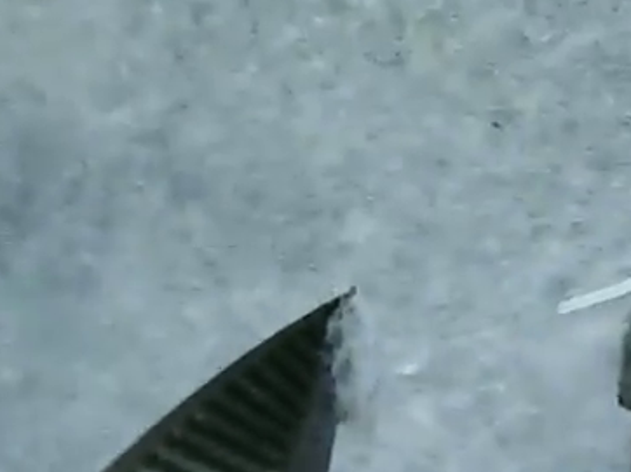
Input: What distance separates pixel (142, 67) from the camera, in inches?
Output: 7.9 inches
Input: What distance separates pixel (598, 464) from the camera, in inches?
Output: 8.7 inches
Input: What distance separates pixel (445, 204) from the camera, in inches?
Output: 7.8 inches
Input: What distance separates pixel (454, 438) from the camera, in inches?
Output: 8.9 inches
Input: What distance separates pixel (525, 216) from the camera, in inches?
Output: 7.7 inches
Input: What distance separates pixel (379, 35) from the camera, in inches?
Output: 7.3 inches
